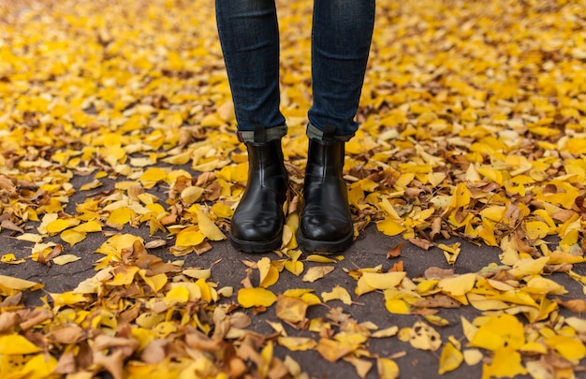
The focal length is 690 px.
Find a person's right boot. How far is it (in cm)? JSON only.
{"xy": [261, 200], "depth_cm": 128.2}
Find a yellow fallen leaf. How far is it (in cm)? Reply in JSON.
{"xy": [500, 333], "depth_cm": 105.9}
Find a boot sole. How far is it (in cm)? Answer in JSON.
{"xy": [324, 243], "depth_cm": 123.4}
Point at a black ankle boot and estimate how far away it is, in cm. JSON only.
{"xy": [325, 200], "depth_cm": 127.6}
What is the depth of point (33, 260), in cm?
125.5
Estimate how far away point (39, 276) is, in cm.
121.5
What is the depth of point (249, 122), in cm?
125.7
